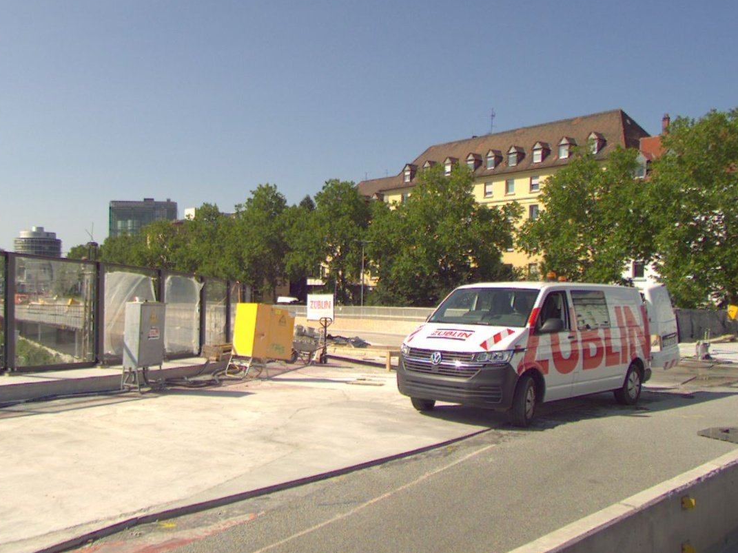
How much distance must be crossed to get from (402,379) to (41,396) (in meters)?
5.32

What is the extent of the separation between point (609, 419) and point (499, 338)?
1685mm

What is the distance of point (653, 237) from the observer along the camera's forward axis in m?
63.3

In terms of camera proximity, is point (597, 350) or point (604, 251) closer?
point (597, 350)

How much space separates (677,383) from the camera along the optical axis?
15.6m

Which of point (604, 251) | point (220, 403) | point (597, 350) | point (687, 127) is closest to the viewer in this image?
point (220, 403)

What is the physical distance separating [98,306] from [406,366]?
5.48m

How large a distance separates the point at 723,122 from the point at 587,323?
51204 millimetres

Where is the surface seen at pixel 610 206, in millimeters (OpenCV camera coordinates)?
(18820, -5365, 59247)

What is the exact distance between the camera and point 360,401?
11.2 metres

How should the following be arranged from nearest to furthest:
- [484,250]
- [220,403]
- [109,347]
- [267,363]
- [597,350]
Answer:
[220,403]
[597,350]
[109,347]
[267,363]
[484,250]

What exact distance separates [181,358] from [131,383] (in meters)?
3.78

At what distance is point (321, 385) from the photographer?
1280cm

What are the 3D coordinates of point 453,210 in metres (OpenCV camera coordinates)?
(8.40, -6.59, 74.17)

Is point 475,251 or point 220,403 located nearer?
point 220,403

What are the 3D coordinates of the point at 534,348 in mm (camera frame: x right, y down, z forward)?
(2179, 949, 9792)

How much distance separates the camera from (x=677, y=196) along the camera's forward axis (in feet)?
179

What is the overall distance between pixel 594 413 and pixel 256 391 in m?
5.22

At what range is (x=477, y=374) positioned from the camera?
9.37m

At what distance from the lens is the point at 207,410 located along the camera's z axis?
929cm

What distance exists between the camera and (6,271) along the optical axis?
961 centimetres

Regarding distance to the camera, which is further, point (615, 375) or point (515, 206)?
point (515, 206)

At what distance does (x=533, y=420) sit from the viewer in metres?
9.69
